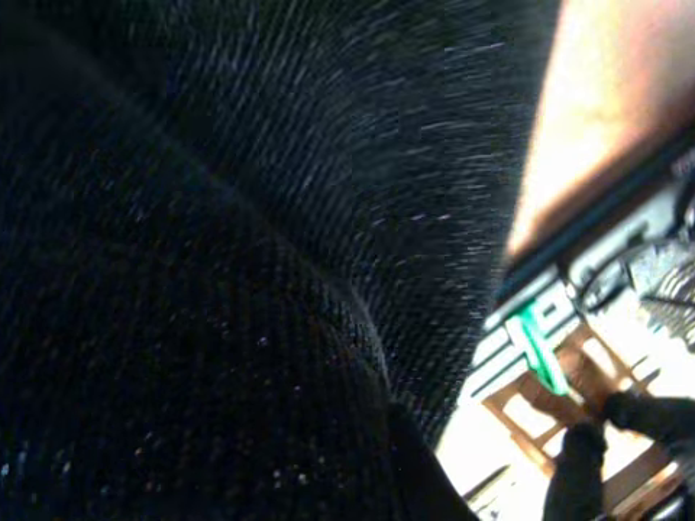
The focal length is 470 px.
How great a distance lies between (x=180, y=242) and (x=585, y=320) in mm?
263

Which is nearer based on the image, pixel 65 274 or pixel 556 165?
pixel 65 274

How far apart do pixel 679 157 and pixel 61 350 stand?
0.294 m

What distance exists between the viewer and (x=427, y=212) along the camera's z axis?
0.144 metres

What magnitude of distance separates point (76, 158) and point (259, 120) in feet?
0.154

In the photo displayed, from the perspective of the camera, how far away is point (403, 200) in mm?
142

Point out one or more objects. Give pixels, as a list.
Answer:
- black cloth (149, 261)

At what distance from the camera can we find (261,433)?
0.061 meters

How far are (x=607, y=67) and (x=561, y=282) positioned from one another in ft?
0.368

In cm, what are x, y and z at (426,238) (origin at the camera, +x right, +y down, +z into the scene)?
(2.4, -0.7, 14.4)

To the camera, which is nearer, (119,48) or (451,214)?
(119,48)

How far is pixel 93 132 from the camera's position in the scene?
0.101 metres

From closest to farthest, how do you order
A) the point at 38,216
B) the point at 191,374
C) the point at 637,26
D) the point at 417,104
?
the point at 191,374 → the point at 38,216 → the point at 417,104 → the point at 637,26

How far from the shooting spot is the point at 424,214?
0.144 metres

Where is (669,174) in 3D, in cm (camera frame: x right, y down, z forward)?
(17.4, -4.7, 24.9)

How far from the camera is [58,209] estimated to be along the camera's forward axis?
0.293ft

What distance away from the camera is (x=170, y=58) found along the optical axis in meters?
0.117

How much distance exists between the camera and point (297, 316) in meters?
0.080
